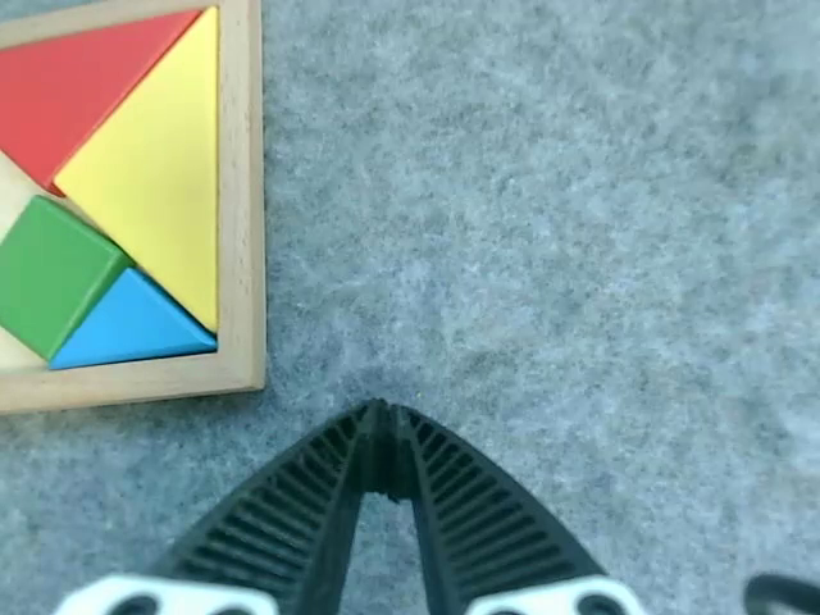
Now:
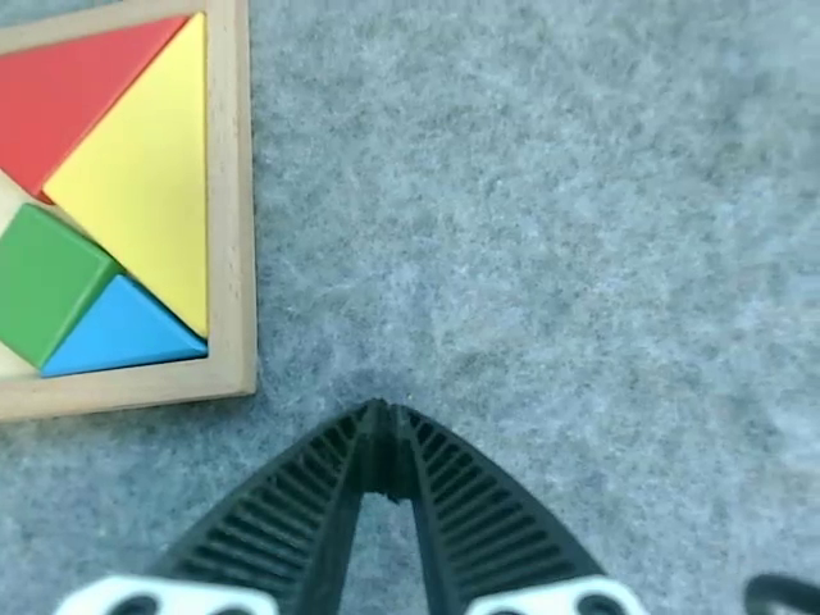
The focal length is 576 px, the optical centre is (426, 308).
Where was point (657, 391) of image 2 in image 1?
[668, 393]
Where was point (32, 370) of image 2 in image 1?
[41, 362]
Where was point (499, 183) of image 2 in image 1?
[511, 182]
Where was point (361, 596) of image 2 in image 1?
[368, 593]
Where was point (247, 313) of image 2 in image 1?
[257, 308]
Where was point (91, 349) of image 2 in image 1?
[100, 341]
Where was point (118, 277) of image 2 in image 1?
[128, 270]
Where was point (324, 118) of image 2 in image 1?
[337, 114]
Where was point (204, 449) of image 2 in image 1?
[212, 443]
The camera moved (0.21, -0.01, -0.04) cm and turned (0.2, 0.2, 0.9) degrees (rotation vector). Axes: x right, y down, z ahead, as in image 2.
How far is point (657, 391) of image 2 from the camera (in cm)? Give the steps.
In image 1: (668, 393)
Lens distortion: small
With the camera's turn undone = (668, 393) rotated by (-0.2, -0.2, -0.9) degrees = (667, 391)
Disparity in x = 667 - 657 = 10 px
Pixels from centre = 667 - 426 = 241 px
Depth = (focal length * move right - pixels from centre * move ahead) / disparity = (576 * 0.21 - 241 * (-0.04)) / 10 = (120.96 - (-9.64)) / 10 = 130.6 / 10 = 13.1 cm
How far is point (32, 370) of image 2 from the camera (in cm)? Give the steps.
In image 1: (41, 362)
Lens distortion: small
With the camera's turn undone = (41, 362) rotated by (-0.2, -0.2, -0.9) degrees = (39, 370)
Disparity in x = 39 - 32 = 7 px, too small to triangulate
Depth: about 15.8 cm
